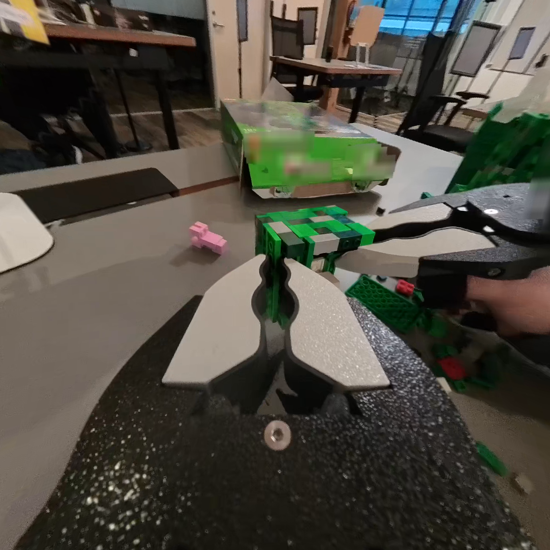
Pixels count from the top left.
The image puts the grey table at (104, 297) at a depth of eight inches.
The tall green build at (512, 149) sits ten inches from the camera.
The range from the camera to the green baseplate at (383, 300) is nine inches.
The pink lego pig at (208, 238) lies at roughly ten inches from the camera.
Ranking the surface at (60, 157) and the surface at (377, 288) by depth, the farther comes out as the surface at (60, 157).
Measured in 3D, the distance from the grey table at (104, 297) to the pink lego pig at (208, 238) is four inches.
